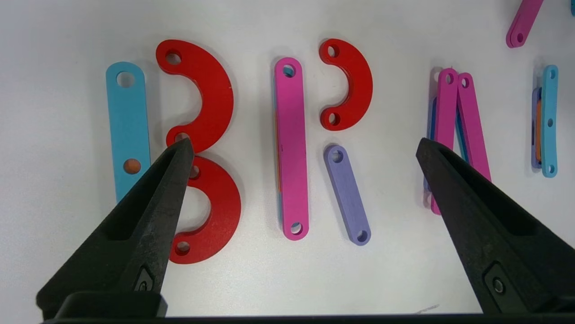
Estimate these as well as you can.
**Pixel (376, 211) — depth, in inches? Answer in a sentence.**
The distance between the lens and pixel (376, 211) is 9.9 inches.

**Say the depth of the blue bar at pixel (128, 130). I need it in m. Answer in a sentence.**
The blue bar at pixel (128, 130) appears at a camera distance of 0.168 metres.

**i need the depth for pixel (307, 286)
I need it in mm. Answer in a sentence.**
Along the camera's viewing axis, pixel (307, 286) is 232 millimetres out.

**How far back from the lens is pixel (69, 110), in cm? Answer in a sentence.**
From where the picture was taken, pixel (69, 110) is about 16.7 centimetres away.

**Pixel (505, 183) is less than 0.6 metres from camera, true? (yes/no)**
yes

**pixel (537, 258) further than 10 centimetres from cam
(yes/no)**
no

